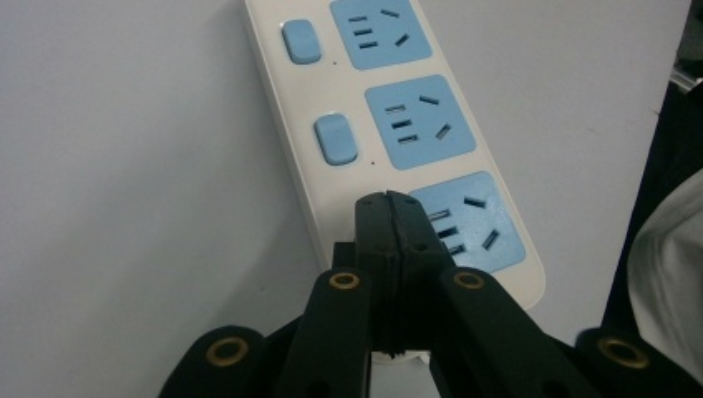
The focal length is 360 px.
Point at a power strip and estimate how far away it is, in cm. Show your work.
Position in the image: (377, 125)
Edges: (299, 194), (471, 114)
Span in the image = sqrt((471 - 299)^2 + (194 - 114)^2) = 190 px
Real span ≈ 7.3 cm
Depth = focal length * real span / span in the image = 360 * 7.3 / 190 = 13.8 cm
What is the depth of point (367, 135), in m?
0.129
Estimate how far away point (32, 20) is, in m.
0.155
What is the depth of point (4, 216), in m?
0.130
